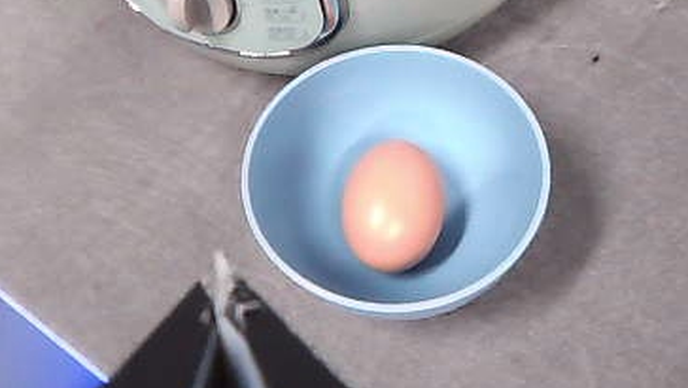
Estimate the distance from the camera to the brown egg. about 351 millimeters
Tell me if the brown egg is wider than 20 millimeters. yes
